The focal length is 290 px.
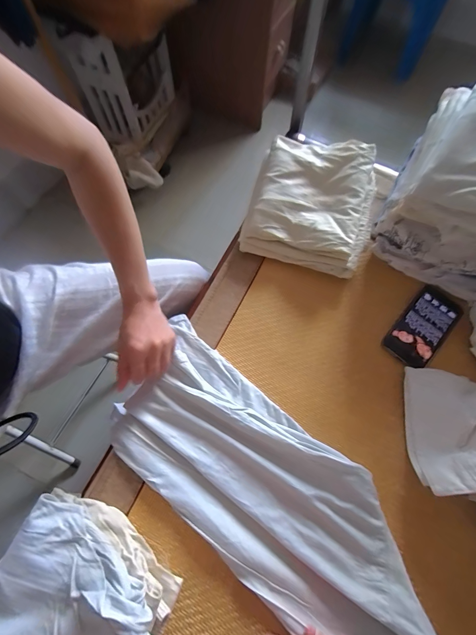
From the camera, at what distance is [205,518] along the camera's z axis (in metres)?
0.362

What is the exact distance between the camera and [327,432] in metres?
0.414

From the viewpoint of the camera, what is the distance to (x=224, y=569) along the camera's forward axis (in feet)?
1.173

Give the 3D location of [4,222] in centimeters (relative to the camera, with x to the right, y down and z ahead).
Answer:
(-85.8, -35.0, 105.4)

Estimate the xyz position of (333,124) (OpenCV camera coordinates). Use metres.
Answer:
(0.442, -0.889, 1.327)

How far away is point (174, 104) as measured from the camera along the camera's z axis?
1173mm

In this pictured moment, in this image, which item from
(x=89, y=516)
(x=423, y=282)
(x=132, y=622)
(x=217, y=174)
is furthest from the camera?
(x=217, y=174)

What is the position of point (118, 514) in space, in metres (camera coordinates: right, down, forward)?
(-0.154, 0.252, 0.369)

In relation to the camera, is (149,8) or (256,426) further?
(149,8)

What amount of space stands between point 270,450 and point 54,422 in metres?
0.669

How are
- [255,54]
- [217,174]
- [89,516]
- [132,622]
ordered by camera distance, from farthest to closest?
[217,174] > [255,54] > [89,516] > [132,622]

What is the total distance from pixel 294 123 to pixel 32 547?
2.771 feet

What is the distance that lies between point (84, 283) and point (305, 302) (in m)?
0.355

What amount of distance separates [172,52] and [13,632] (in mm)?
1559

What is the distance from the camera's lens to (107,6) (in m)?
0.714

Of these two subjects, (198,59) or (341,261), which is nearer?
(341,261)

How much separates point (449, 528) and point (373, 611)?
0.145m

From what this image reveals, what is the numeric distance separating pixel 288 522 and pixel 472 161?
526mm

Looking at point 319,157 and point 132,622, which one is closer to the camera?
point 132,622

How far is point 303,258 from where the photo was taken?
48.4cm

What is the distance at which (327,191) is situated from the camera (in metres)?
0.489

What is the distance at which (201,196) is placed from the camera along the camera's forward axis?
138.5 cm

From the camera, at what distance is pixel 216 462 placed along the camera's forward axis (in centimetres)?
38.6
